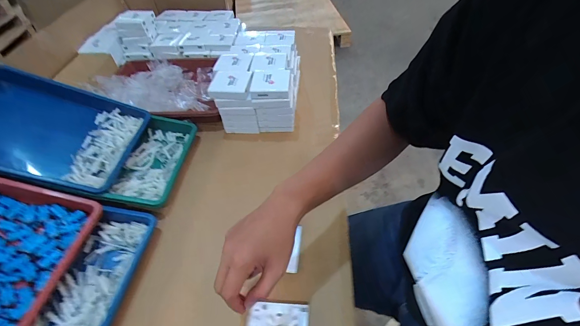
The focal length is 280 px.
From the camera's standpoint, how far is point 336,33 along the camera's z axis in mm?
2498

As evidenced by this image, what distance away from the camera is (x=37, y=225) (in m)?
0.466

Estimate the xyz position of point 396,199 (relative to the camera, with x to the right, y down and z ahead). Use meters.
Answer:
(0.574, 0.196, 1.478)

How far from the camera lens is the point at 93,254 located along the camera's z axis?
1.572 feet

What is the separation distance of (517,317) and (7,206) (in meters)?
0.708

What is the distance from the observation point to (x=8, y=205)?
471mm

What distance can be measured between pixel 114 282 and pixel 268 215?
12.13 inches

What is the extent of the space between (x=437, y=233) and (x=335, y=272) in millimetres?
178

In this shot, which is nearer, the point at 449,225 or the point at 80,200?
the point at 449,225

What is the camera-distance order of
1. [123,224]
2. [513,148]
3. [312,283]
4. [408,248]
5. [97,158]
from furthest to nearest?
[97,158] → [123,224] → [312,283] → [408,248] → [513,148]

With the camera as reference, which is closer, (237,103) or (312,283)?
(312,283)

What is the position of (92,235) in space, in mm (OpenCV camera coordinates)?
(-350, 129, 496)

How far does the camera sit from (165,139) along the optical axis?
67.0 centimetres

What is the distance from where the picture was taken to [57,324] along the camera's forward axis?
1.354ft

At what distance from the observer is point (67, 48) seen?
2.539ft

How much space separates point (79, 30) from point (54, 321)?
0.946 m

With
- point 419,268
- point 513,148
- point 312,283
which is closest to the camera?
point 513,148

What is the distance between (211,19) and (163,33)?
175mm

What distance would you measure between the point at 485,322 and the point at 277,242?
0.223m

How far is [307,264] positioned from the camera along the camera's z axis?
468 mm

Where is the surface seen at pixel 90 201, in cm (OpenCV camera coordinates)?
(-35.4, 6.8, 49.7)

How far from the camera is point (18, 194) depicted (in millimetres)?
475

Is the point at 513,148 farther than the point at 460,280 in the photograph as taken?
No
